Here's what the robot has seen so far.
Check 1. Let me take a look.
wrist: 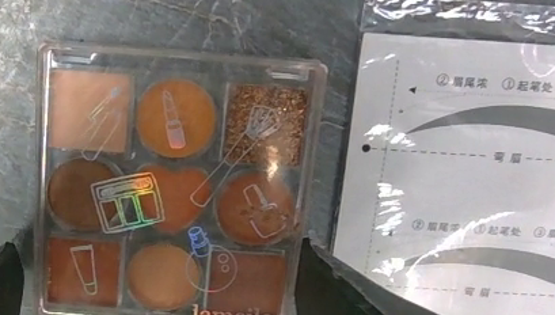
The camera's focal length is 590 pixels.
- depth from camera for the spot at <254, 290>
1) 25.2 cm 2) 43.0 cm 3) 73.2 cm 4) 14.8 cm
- 4
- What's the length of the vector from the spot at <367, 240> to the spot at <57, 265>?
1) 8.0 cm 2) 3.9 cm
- 1
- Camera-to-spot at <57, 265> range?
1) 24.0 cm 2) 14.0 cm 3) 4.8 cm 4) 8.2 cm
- 2
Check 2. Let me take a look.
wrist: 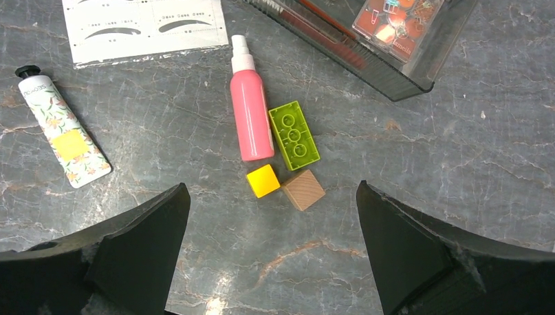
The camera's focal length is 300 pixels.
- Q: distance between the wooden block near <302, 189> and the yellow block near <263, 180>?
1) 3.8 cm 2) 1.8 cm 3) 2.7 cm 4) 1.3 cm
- 1
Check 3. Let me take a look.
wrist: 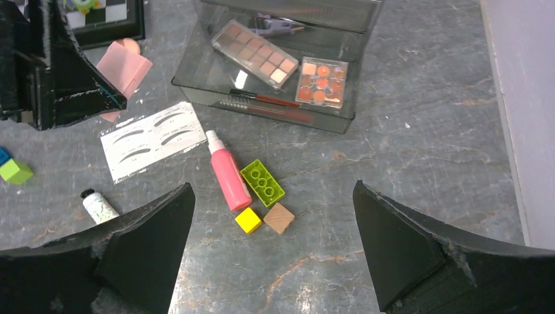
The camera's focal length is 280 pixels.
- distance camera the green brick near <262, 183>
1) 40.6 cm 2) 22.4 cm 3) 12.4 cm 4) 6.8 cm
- 1
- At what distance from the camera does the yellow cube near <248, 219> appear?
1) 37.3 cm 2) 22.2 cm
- 1
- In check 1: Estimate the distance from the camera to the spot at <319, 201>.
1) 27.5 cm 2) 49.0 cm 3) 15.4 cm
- 3
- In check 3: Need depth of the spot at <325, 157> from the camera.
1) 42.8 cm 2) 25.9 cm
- 1
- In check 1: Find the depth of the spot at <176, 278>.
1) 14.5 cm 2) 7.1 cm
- 1
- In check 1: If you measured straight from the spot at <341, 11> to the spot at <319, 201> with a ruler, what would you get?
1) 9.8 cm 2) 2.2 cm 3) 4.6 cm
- 3
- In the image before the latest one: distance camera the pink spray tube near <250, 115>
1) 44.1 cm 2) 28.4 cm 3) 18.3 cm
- 2
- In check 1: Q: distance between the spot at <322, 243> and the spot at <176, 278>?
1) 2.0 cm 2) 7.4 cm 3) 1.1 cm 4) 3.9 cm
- 4
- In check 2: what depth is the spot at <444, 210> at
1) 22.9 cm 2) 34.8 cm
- 2
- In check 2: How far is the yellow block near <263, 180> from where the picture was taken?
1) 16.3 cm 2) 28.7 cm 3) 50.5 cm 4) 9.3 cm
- 2
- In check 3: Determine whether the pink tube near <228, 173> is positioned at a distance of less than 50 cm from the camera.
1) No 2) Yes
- 2
